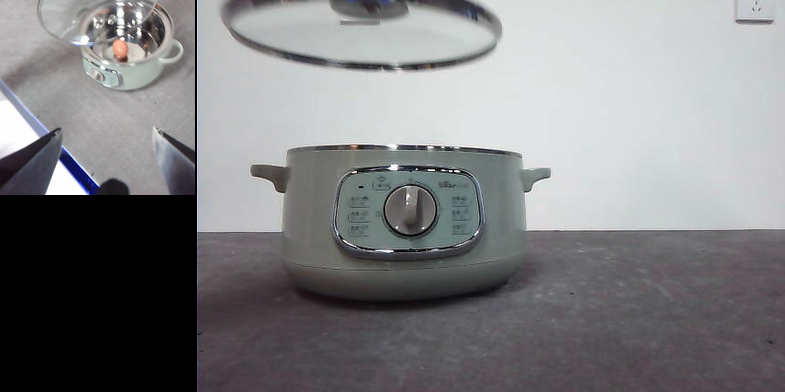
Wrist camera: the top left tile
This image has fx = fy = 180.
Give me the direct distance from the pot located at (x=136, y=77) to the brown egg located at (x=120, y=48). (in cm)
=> Estimated: 10.0 cm.
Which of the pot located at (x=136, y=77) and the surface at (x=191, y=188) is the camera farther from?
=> The pot located at (x=136, y=77) is further away.
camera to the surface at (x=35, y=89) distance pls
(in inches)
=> That's 22.2 in.
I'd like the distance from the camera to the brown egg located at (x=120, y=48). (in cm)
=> I'd estimate 48.8 cm.
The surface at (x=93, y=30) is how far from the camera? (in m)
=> About 0.505 m.
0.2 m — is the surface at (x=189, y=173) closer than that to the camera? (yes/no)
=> yes
